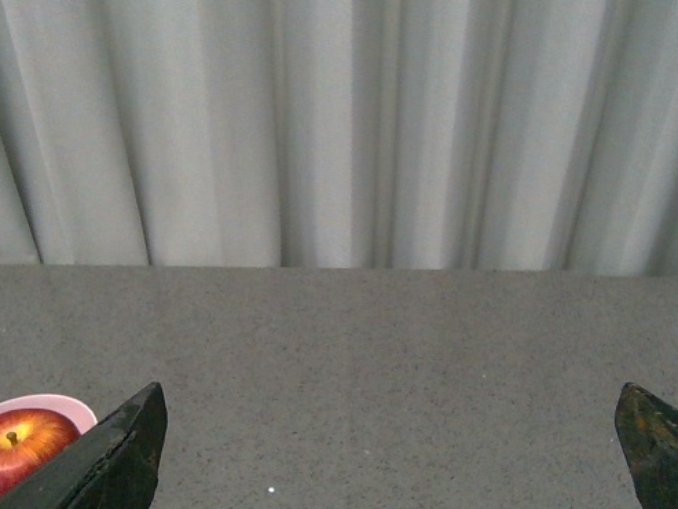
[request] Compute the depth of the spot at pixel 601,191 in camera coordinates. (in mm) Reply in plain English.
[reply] Looking through the camera, the spot at pixel 601,191 is about 719 mm away.
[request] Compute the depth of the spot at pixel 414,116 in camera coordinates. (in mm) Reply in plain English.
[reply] Looking through the camera, the spot at pixel 414,116 is about 659 mm away.
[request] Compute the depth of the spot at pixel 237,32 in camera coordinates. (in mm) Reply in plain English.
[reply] Looking through the camera, the spot at pixel 237,32 is about 582 mm away.
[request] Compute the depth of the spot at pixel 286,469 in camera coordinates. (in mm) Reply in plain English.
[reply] Looking through the camera, the spot at pixel 286,469 is about 433 mm away.
